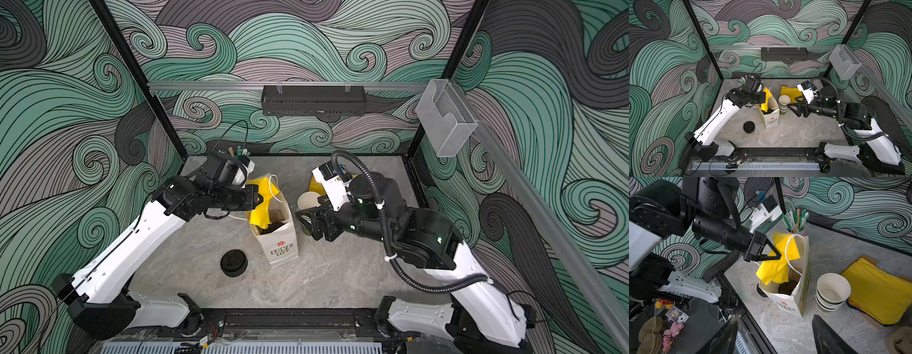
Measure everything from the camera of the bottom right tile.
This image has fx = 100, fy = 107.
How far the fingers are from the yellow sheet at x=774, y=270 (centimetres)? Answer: about 20.4 centimetres
